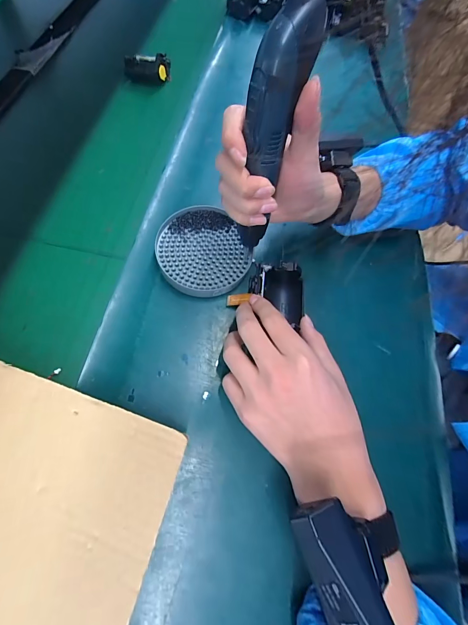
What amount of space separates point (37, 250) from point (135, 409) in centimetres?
23.1

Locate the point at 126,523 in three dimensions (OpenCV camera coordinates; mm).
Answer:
(-78, 143, 235)

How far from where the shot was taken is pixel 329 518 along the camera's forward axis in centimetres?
22.3

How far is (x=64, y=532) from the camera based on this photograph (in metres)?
0.229

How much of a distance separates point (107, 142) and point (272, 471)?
48.2cm

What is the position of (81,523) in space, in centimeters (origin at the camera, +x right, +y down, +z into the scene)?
(-11.0, 14.3, 23.2)

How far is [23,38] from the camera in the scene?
2.210 ft

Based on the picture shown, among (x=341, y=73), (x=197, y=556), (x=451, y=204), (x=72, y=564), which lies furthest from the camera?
(x=341, y=73)

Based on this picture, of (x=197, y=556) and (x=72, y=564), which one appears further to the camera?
(x=197, y=556)

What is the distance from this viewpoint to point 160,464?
0.249 metres

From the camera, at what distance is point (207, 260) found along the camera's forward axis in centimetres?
35.9

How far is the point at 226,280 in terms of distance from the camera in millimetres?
355

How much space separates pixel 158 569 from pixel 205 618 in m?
0.047

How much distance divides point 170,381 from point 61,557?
14.5 cm

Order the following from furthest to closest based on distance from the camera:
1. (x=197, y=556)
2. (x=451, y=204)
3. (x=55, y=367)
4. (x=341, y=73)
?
(x=341, y=73) → (x=451, y=204) → (x=55, y=367) → (x=197, y=556)

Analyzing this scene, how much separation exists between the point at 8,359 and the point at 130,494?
194mm

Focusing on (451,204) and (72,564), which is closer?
(72,564)

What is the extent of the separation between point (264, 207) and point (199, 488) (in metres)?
0.253

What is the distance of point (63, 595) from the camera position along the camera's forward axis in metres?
0.219

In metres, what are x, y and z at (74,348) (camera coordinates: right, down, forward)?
(-0.174, 0.035, 0.326)

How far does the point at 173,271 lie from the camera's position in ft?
1.145

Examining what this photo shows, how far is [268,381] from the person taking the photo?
0.268 m

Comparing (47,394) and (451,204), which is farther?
(451,204)
